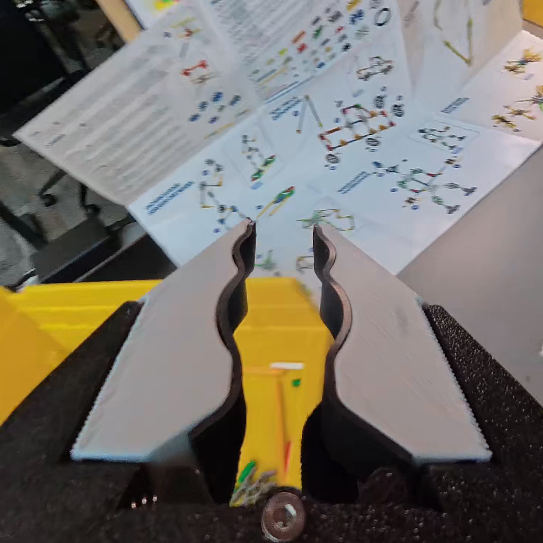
(1) Depth of the spot at pixel (244, 127) from the viewer?
Solution: 45.0 cm
(2) please estimate depth for the spot at pixel (435, 327)
Solution: 8.8 cm
(3) How far away does the spot at pixel (524, 163) sit from the point where this was shot?
Solution: 39.9 cm
(4) Which one is deeper in the image, the spot at pixel (484, 396) or the spot at pixel (209, 250)?
Solution: the spot at pixel (209, 250)
(5) what is distance of the spot at pixel (223, 522) to the camera
Solution: 5.2 cm
(6) Estimate the distance that separates the spot at pixel (223, 522) and the spot at pixel (524, 163).
Solution: 46.7 cm
(7) How long would a straight line from the spot at pixel (244, 127) to the spot at pixel (209, 250) be?
Solution: 36.8 cm
(8) How far are the spot at pixel (259, 201) and the spot at pixel (435, 327) from each other?
Solution: 40.9 cm
